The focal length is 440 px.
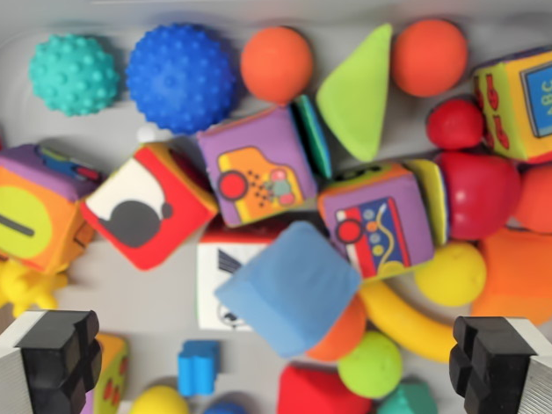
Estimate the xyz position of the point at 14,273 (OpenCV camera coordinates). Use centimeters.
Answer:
(-23.5, 6.0, 40.7)

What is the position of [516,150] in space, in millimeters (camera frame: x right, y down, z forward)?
(195, -46, 362)

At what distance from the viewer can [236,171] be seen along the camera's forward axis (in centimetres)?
34.6

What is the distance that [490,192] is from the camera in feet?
1.19

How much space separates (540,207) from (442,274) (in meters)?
0.10

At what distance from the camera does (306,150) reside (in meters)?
0.39

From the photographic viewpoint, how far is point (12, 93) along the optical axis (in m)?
0.42

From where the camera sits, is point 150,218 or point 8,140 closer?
point 150,218

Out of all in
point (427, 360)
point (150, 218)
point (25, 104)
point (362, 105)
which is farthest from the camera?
point (427, 360)

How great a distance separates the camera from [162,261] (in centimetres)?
36.5

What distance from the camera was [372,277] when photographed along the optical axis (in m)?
0.37

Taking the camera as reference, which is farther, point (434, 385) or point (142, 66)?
point (434, 385)

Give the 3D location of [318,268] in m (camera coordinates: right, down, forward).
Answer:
(0.032, 0.047, 0.338)

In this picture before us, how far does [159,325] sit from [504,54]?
421 millimetres

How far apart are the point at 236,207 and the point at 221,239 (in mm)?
34

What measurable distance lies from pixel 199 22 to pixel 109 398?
0.35m

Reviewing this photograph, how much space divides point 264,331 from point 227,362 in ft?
0.49

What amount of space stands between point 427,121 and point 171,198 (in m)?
0.23

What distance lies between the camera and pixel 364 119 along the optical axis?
0.34 meters

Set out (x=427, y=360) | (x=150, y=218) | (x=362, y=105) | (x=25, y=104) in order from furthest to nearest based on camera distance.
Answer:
(x=427, y=360)
(x=25, y=104)
(x=150, y=218)
(x=362, y=105)

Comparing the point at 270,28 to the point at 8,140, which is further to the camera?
the point at 8,140

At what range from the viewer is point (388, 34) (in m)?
0.33

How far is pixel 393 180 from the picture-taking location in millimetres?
350
